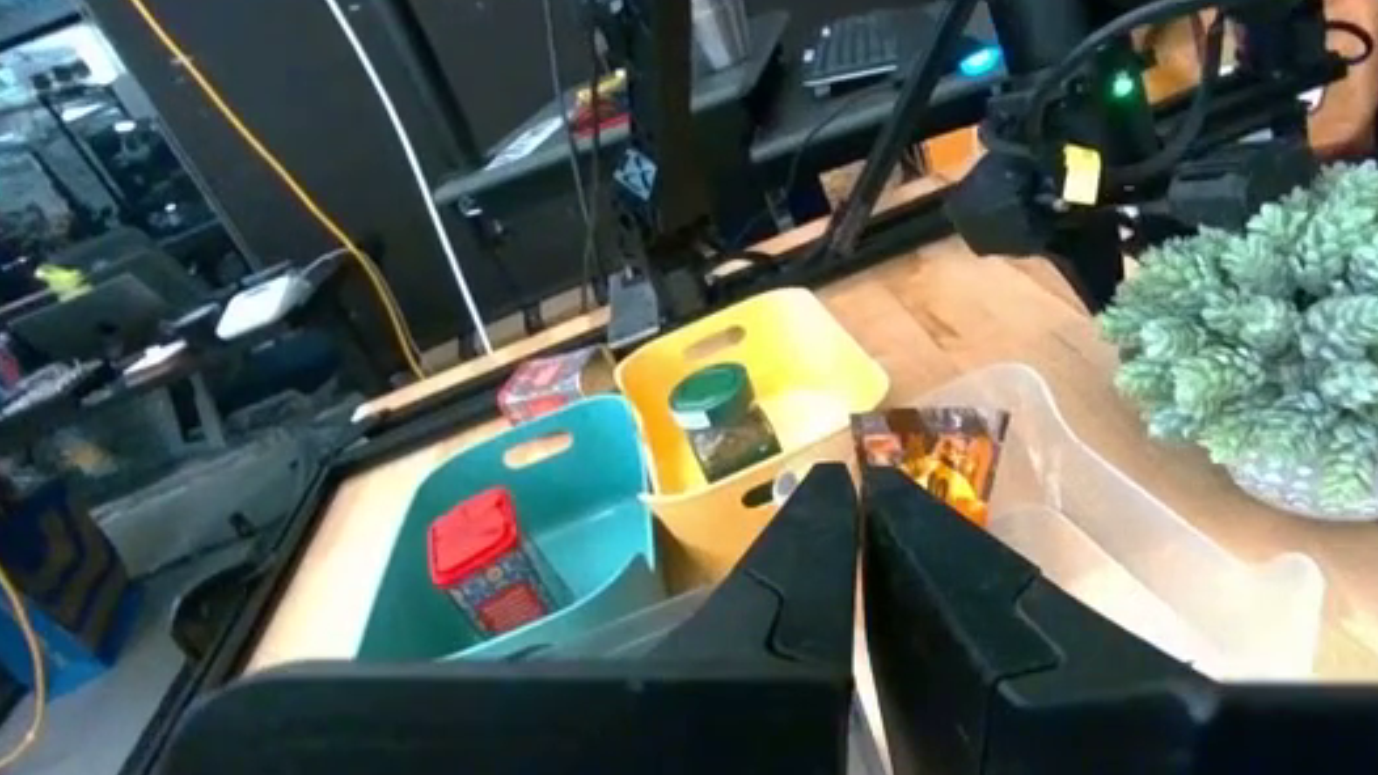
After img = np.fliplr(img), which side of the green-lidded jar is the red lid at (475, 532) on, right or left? Right.
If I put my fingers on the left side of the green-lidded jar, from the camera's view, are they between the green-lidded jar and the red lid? Yes.
